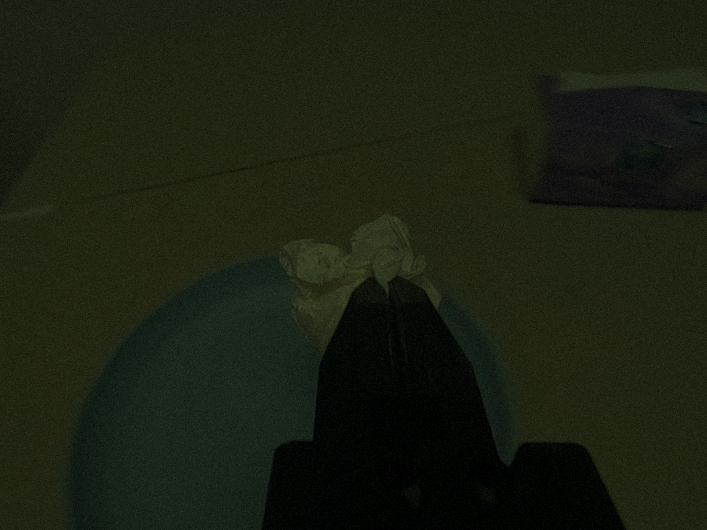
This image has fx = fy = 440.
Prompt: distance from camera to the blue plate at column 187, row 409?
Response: 20.9 centimetres

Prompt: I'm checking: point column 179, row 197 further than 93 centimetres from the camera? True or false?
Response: false

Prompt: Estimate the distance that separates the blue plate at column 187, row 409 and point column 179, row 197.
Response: 22.4 centimetres

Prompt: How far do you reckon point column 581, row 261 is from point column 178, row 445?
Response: 25.4 centimetres

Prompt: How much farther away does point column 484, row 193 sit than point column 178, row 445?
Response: 14.2 centimetres

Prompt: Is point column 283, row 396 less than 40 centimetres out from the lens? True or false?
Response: true

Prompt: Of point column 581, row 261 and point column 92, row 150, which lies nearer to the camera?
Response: point column 581, row 261

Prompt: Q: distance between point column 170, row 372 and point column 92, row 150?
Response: 35.4 centimetres

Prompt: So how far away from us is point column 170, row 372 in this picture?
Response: 22.2 centimetres

